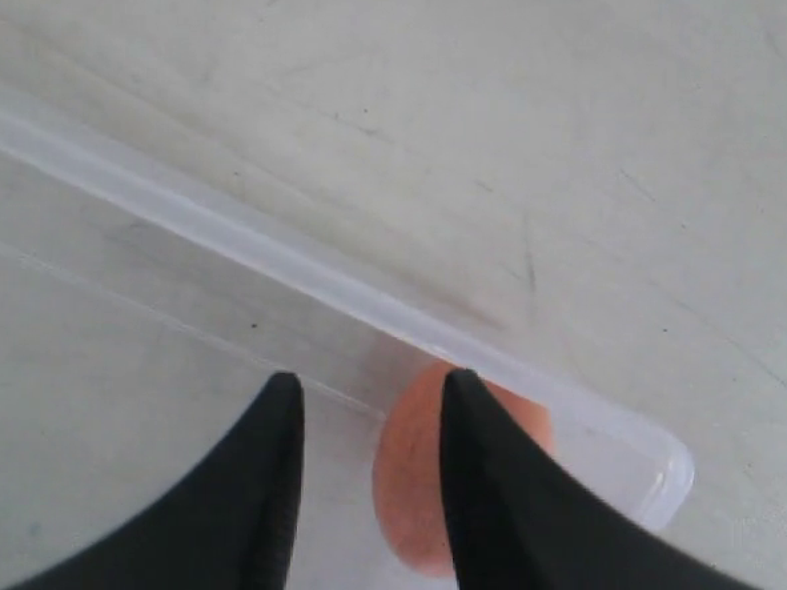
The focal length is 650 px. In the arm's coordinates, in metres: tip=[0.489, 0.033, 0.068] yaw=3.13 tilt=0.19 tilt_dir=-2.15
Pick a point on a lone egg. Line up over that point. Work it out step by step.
Lone egg: at (408, 497)
Where the gripper would land: (347, 305)
Offset right in the picture ~ 0.012 m
Offset up in the picture ~ -0.037 m
Picture right, in the arm's axes = (cos(yaw), sin(yaw)) = (cos(3.13), sin(3.13)) = (-1.000, 0.012)
Picture up, in the arm's axes = (-sin(yaw), cos(yaw)) = (-0.012, -1.000)
Move = offset right * picture right + offset up * picture up = 0.012 * (-1.000, 0.012) + (-0.037) * (-0.012, -1.000) = (-0.012, 0.037) m
New position = tip + move = (0.489, 0.033) + (-0.012, 0.037) = (0.477, 0.070) m
Distance to move = sqrt((-0.012)**2 + 0.037**2) = 0.039 m
Lined up before moving (within 0.02 m)? 0.039 >= 0.02, so no
